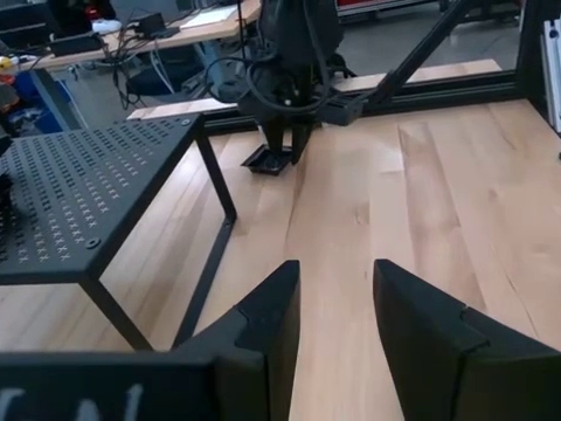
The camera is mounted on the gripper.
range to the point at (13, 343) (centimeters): 39
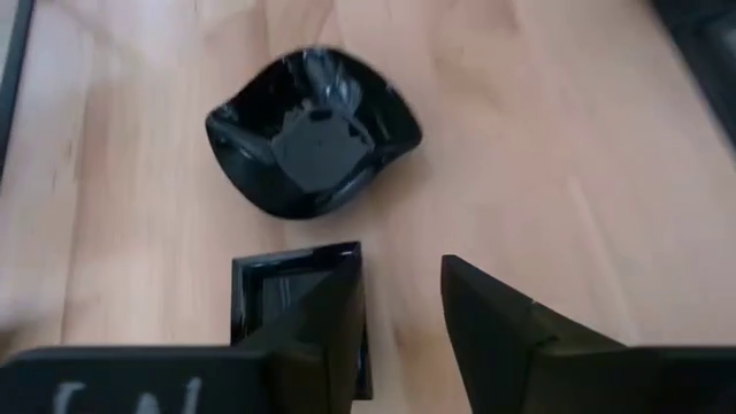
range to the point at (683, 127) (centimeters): 16
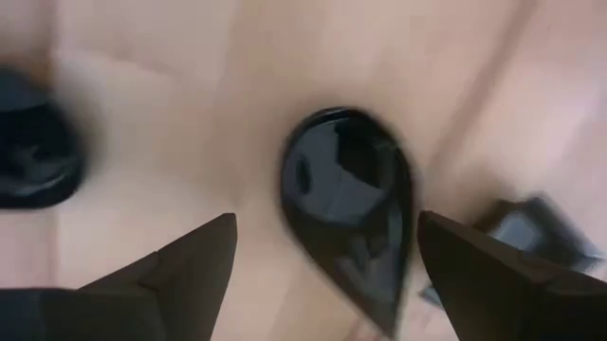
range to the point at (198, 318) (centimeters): 8
